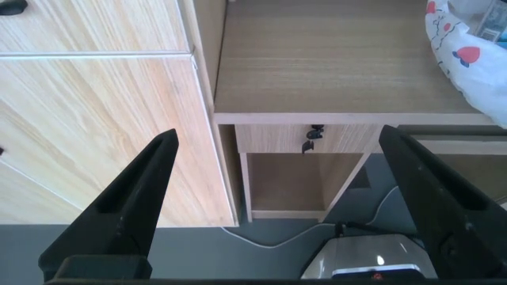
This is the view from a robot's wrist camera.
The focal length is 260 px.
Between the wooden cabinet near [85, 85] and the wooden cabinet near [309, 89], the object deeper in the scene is the wooden cabinet near [309, 89].
